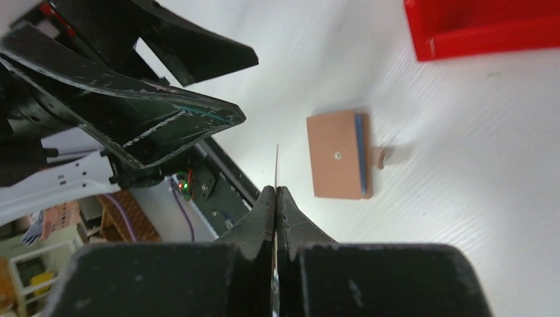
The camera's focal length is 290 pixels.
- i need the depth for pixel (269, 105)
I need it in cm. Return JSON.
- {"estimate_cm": 42.5}
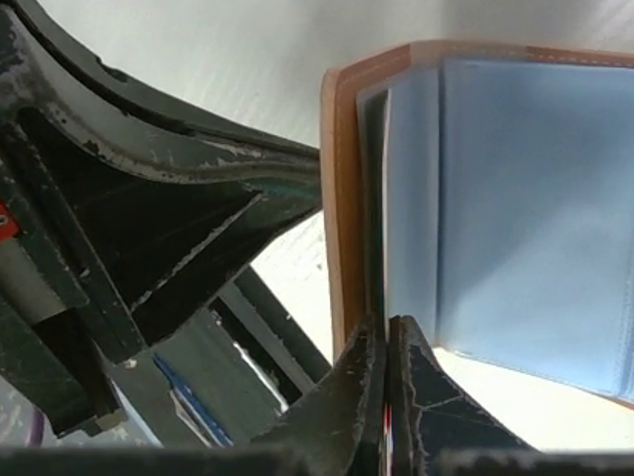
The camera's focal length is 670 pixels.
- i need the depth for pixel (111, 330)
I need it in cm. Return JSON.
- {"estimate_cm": 17.2}
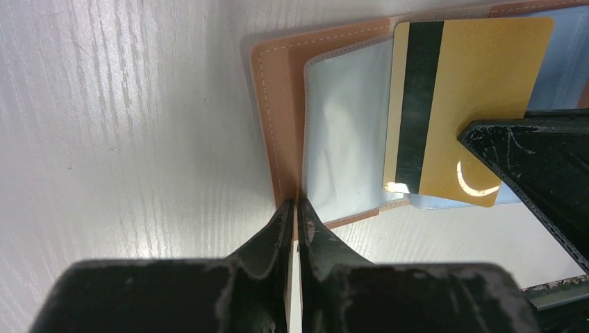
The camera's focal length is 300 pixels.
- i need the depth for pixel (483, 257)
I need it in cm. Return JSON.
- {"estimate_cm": 24.4}
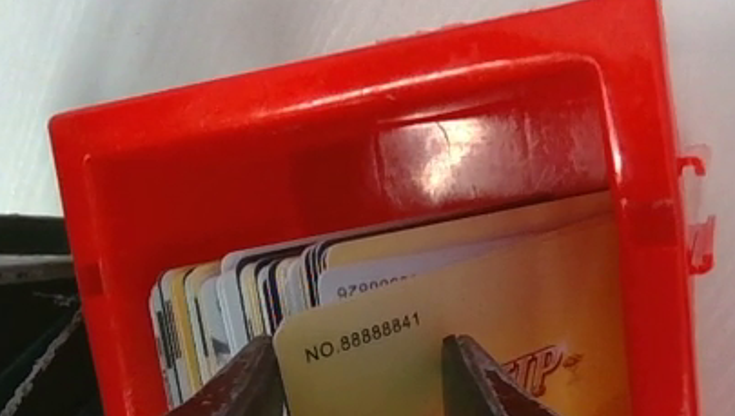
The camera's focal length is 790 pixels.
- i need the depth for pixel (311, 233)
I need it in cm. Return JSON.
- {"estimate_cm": 16.8}
